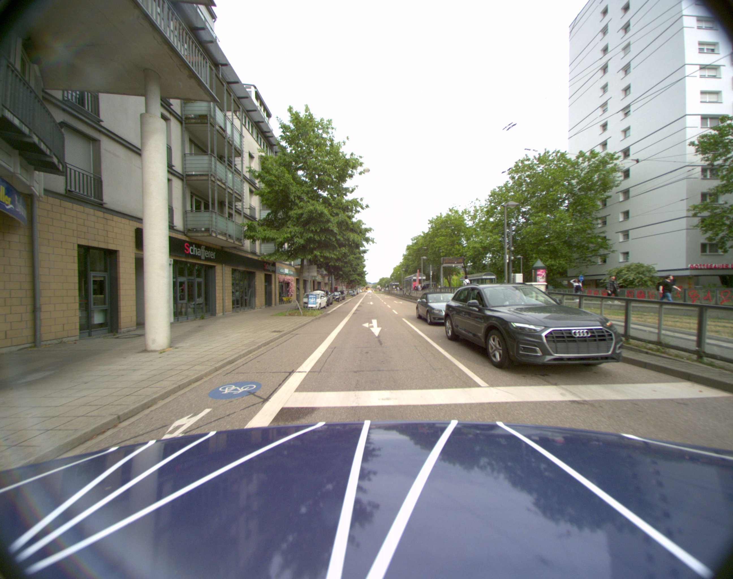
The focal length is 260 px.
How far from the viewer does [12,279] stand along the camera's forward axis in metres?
6.47

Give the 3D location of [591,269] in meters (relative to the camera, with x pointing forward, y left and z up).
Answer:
(40.08, -34.81, 3.53)

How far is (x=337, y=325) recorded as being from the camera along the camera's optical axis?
41.5ft

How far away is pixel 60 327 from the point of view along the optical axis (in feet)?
24.4

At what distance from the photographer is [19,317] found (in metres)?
6.59

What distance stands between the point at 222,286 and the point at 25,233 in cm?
899

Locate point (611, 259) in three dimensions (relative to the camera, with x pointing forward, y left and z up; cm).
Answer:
(3671, -3475, 475)

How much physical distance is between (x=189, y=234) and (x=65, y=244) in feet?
16.9

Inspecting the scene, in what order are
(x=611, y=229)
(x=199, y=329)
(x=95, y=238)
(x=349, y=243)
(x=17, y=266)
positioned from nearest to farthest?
(x=17, y=266) < (x=95, y=238) < (x=199, y=329) < (x=349, y=243) < (x=611, y=229)

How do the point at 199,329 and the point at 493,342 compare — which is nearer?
the point at 493,342

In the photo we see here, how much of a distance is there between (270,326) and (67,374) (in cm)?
706

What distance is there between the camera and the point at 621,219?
1392 inches

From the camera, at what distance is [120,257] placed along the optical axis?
928 centimetres

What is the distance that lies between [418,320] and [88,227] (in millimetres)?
13135

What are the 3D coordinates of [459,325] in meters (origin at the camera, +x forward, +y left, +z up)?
(6.59, -2.34, -0.85)

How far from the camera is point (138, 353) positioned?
22.6 ft

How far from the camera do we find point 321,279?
4662cm

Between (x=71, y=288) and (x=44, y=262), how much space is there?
3.10 ft

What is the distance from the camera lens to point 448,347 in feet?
24.7

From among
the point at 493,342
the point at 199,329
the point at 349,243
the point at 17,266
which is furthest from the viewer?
the point at 349,243

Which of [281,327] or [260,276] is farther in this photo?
[260,276]

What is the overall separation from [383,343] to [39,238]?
33.2ft

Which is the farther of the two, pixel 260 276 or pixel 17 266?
pixel 260 276
